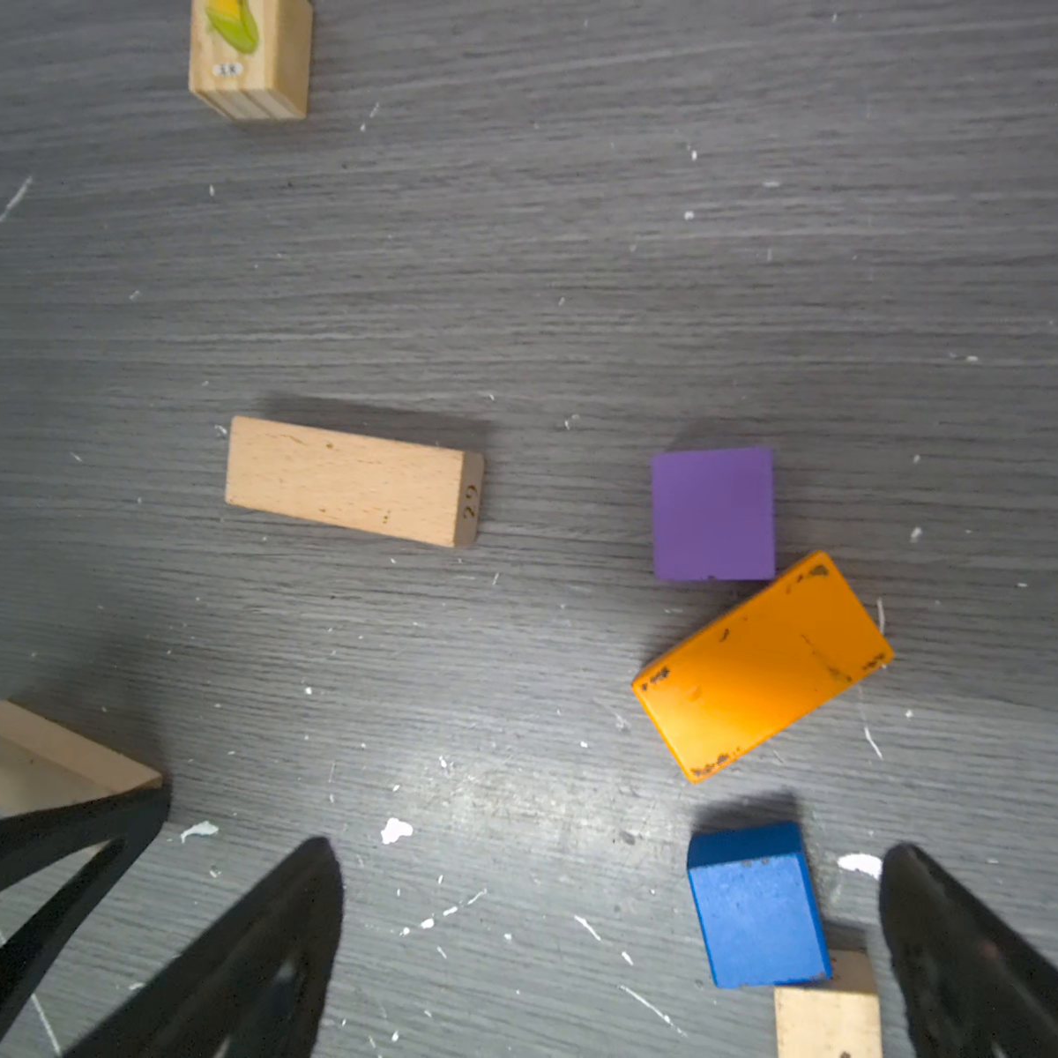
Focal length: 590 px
Would the blue cube seen at <748, 875> survive a crop that discards the left half of the image?
yes

Which border of the frame, right or left, lies furthest from the purple cube seen at <713, 490>?
left

Which way should a virtual pan shift the view, left or right, so that the purple cube seen at <713, 490> drifts toward the centre?
right

